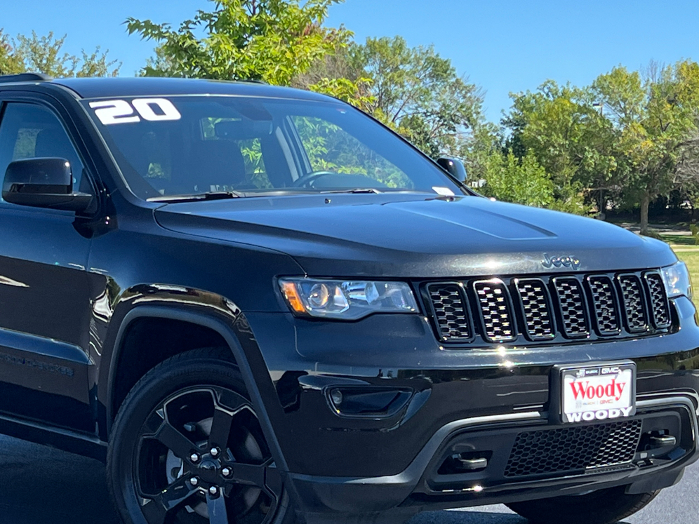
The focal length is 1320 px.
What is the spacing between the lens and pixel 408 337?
4.22 m

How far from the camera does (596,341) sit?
4.51 meters

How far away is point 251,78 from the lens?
14981mm

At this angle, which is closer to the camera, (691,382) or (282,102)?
(691,382)

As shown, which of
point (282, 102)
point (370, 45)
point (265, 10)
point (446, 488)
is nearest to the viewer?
point (446, 488)

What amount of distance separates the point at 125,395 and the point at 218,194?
88 centimetres

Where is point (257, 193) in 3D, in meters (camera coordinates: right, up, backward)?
(-0.37, 0.27, -5.33)

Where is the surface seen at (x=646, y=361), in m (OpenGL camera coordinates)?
(1.01, -0.34, -4.60)

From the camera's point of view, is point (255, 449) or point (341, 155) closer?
point (255, 449)

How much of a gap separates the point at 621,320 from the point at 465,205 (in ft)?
3.00

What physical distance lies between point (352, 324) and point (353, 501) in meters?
0.57

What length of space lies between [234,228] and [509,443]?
4.00 ft

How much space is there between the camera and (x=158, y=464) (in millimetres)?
4847

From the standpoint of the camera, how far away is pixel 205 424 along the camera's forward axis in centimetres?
475

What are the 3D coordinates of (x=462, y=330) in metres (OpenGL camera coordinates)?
(0.36, -0.22, -4.31)

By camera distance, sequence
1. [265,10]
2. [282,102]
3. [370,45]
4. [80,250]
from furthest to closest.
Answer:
[370,45], [265,10], [282,102], [80,250]

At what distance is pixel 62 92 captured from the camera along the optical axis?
565 centimetres

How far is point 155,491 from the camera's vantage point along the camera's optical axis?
4.84m

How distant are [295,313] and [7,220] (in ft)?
5.96

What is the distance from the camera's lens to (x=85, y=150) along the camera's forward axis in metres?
5.37

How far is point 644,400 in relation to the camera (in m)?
4.61

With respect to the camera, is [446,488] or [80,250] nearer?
[446,488]

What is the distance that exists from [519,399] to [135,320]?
4.77ft
